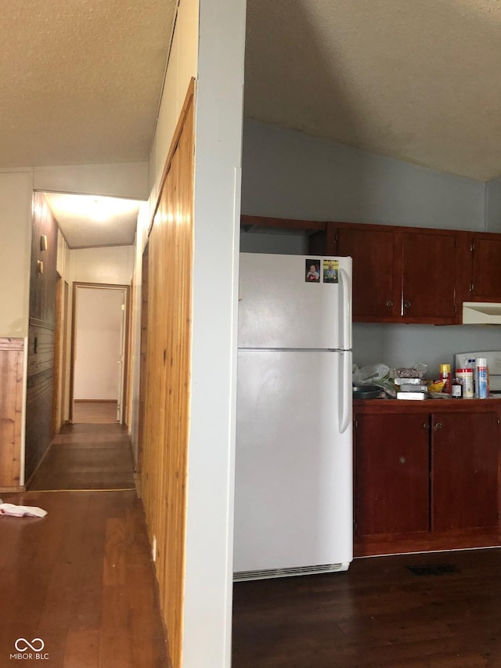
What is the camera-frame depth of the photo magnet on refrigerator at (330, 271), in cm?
284.8
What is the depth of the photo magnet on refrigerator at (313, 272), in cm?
282.4
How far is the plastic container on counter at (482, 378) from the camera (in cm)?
342.2
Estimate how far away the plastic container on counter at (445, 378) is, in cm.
358.8
